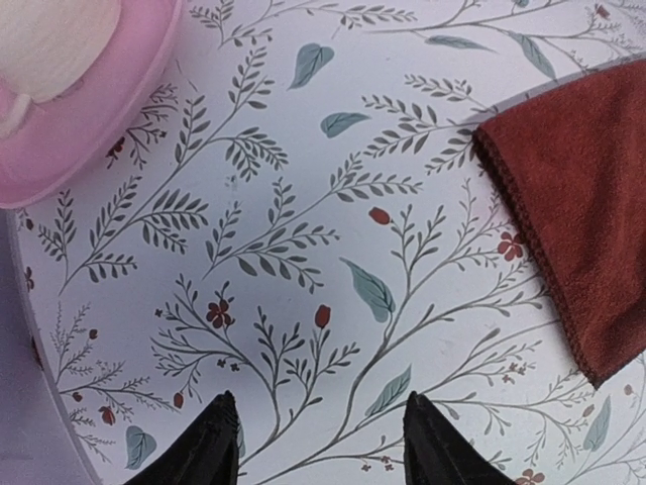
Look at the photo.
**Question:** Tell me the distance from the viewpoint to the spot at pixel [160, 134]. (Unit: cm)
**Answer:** around 16.5 cm

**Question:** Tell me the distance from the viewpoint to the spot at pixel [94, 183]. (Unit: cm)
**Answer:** around 16.7 cm

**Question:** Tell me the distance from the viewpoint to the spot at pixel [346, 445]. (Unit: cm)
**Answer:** around 13.8 cm

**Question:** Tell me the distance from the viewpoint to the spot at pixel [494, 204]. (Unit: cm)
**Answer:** around 14.5 cm

